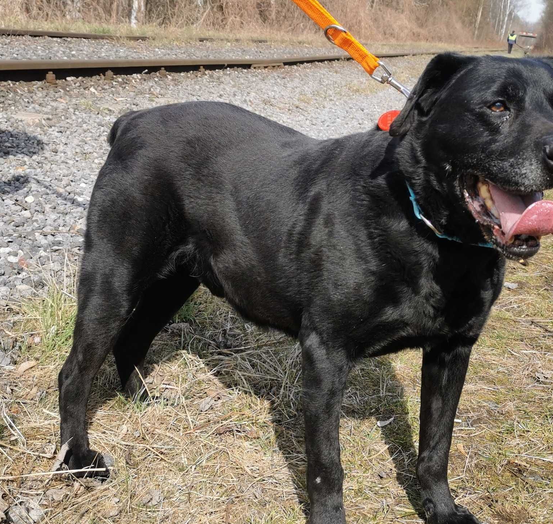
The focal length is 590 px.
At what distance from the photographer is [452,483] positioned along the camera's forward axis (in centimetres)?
263

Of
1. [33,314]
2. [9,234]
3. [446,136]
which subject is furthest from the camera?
[9,234]

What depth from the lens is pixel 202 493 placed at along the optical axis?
2.52 metres

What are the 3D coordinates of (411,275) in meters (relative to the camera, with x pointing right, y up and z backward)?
(0.48, -0.05, -2.08)

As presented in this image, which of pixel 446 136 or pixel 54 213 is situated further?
pixel 54 213

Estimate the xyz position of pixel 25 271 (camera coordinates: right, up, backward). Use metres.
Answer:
(-1.50, -0.06, -3.65)

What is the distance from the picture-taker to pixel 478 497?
255cm

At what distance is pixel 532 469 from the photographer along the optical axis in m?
2.67

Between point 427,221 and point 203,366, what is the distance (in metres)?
1.82

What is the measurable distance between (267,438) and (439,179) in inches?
61.8

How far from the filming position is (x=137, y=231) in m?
2.64

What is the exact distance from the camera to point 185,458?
2.72 m

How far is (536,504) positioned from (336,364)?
45.8 inches

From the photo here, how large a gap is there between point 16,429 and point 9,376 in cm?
39

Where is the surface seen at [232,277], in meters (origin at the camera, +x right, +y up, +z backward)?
(-0.19, -0.07, -2.64)

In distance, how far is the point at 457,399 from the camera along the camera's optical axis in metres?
2.36

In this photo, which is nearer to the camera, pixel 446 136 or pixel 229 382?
pixel 446 136

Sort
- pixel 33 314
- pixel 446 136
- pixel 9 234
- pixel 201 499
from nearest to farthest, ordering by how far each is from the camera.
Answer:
1. pixel 446 136
2. pixel 201 499
3. pixel 33 314
4. pixel 9 234

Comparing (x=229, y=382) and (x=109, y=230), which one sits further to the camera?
(x=229, y=382)

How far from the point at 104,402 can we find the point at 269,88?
8.33m

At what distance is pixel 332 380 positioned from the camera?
2181 millimetres

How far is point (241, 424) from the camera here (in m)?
2.99

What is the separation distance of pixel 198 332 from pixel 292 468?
1282mm
